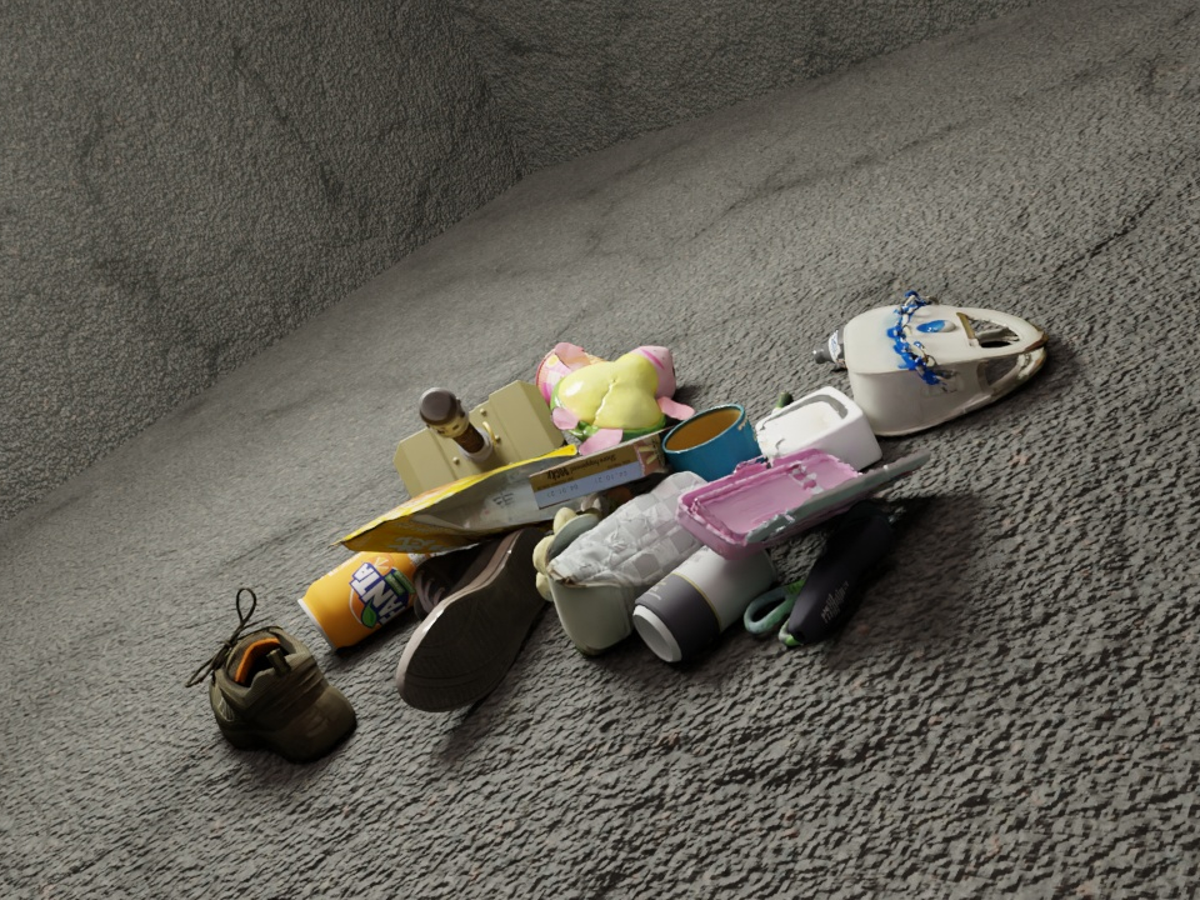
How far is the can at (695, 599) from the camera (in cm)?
95.1
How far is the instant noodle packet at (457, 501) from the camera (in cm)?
116.2
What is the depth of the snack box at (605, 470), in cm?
109.1
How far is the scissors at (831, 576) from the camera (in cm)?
94.4
